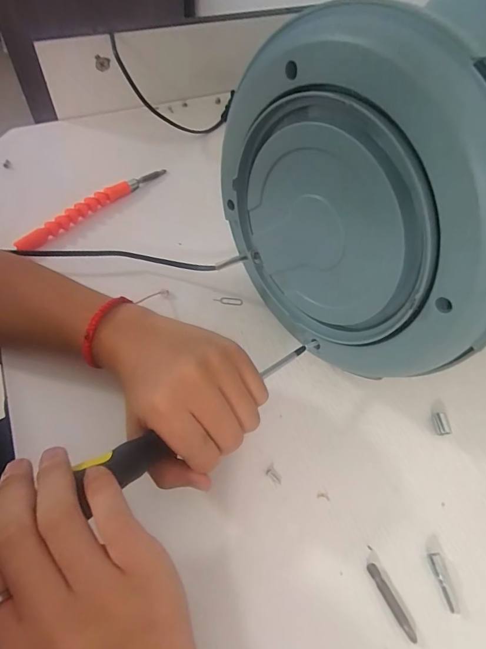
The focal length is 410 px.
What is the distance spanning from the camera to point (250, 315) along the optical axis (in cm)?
39.9

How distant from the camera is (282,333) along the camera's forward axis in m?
0.39

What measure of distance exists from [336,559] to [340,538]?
1.4 cm

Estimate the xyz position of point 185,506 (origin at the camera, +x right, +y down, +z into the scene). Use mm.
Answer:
(-42, 133, 296)

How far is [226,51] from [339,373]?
45.4cm

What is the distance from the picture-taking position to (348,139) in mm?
230

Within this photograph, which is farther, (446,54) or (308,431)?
(308,431)

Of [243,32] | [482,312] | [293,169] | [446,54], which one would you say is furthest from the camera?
[243,32]

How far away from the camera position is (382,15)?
0.20 m

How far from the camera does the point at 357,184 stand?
23.7cm

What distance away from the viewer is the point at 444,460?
0.33 metres

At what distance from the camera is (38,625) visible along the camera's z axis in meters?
0.18

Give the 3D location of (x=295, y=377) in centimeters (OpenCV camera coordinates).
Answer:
(4.6, 4.8, 36.2)

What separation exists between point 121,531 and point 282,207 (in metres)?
0.23

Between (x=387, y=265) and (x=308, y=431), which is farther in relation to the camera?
(x=308, y=431)

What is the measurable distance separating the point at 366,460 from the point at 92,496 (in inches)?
8.53

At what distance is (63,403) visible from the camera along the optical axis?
0.34 meters

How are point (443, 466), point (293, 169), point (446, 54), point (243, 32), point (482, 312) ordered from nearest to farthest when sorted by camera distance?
1. point (446, 54)
2. point (482, 312)
3. point (293, 169)
4. point (443, 466)
5. point (243, 32)

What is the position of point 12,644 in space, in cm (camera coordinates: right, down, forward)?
(-10.4, 14.4, 18.2)

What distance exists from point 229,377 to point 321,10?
220 mm

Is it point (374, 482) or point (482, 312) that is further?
point (374, 482)

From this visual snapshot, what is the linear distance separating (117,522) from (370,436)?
0.713ft

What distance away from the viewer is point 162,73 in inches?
21.38
